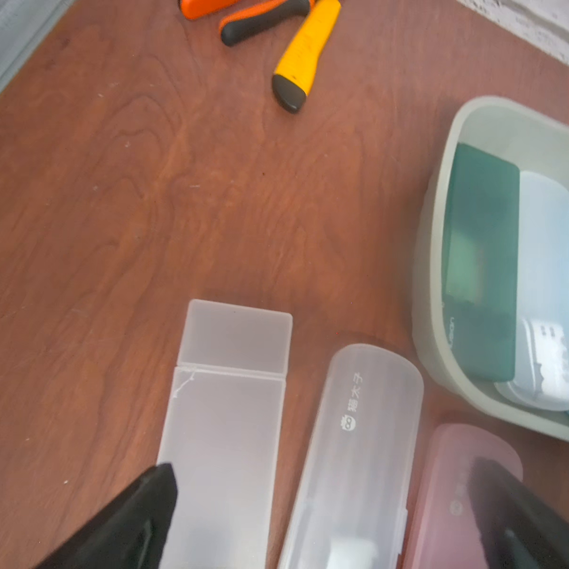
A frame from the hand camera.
by how far is the storage box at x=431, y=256 above or below the gripper axis in the wrist cam image
Answer:
0.7 cm up.
How far am I from the frosted case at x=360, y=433, measured at the fingertips?
Answer:
14.1 cm.
In order to align with the storage box, should the arm translate left or right?
Answer:
Right.
From the tips of the fingers, how far forward along the approach axis is the storage box?
Answer:
14.8 cm.
